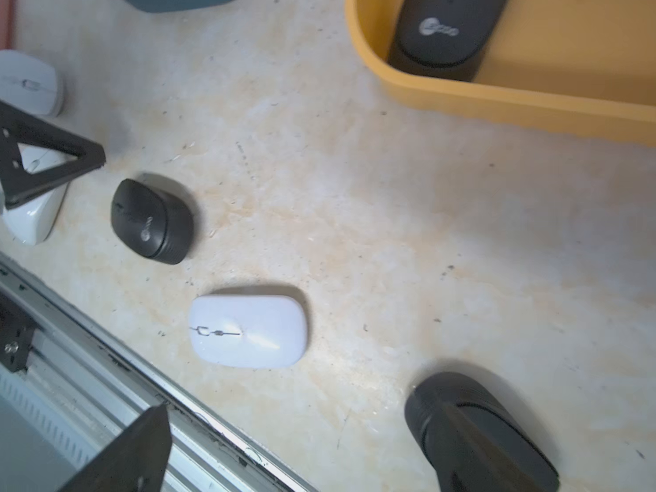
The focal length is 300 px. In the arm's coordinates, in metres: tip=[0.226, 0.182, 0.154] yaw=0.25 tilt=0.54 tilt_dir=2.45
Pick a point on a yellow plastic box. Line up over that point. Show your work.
Yellow plastic box: pixel (609, 49)
Going straight down, the gripper lands at: (365, 303)
Error right in the picture ≈ 0.138 m
Error up in the picture ≈ 0.152 m
Picture right, in the arm's axes = (cos(yaw), sin(yaw)) = (cos(0.25), sin(0.25)) = (0.969, 0.247)
Picture up, in the arm's axes = (-sin(yaw), cos(yaw)) = (-0.247, 0.969)
Move = error right × picture right + error up × picture up = 0.138 × (0.969, 0.247) + 0.152 × (-0.247, 0.969) = (0.096, 0.181) m
New position = tip + move = (0.226, 0.182) + (0.096, 0.181) = (0.322, 0.363) m
Length of the move = √(0.096² + 0.181²) = 0.205 m
Lined up already (within 0.02 m)? 0.205 ≥ 0.02, so no
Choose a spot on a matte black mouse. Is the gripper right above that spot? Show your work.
Matte black mouse: pixel (150, 217)
Going straight down, the gripper lands at: (365, 303)
Error right in the picture ≈ -0.174 m
Error up in the picture ≈ 0.062 m
Picture right, in the arm's axes = (cos(yaw), sin(yaw)) = (cos(0.25), sin(0.25)) = (0.969, 0.247)
Picture up, in the arm's axes = (-sin(yaw), cos(yaw)) = (-0.247, 0.969)
Move = error right × picture right + error up × picture up = -0.174 × (0.969, 0.247) + 0.062 × (-0.247, 0.969) = (-0.184, 0.017) m
New position = tip + move = (0.226, 0.182) + (-0.184, 0.017) = (0.042, 0.199) m
Length of the move = √((-0.184)² + 0.017²) = 0.185 m
Lined up (within 0.02 m)? 0.185 ≥ 0.02, so no
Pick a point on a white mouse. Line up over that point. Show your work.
White mouse: pixel (247, 331)
Going straight down, the gripper lands at: (365, 303)
Error right in the picture ≈ -0.088 m
Error up in the picture ≈ -0.023 m
Picture right, in the arm's axes = (cos(yaw), sin(yaw)) = (cos(0.25), sin(0.25)) = (0.969, 0.247)
Picture up, in the arm's axes = (-sin(yaw), cos(yaw)) = (-0.247, 0.969)
Move = error right × picture right + error up × picture up = -0.088 × (0.969, 0.247) + (-0.023) × (-0.247, 0.969) = (-0.080, -0.044) m
New position = tip + move = (0.226, 0.182) + (-0.080, -0.044) = (0.146, 0.138) m
Length of the move = √((-0.080)² + (-0.044)²) = 0.091 m
Lined up already (within 0.02 m)? 0.091 ≥ 0.02, so no
